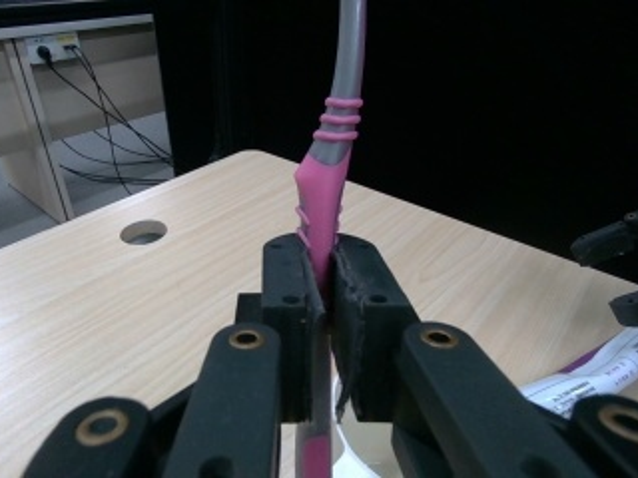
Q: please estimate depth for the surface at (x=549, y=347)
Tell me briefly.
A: Close to 35.3 centimetres.
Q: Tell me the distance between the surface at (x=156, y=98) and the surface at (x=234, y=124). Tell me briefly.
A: 91.9 centimetres
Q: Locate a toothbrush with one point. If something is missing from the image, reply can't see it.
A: (x=327, y=188)
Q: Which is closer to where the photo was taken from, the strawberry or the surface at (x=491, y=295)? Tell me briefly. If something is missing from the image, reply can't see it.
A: can't see it
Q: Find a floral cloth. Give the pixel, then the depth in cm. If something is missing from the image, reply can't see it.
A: can't see it
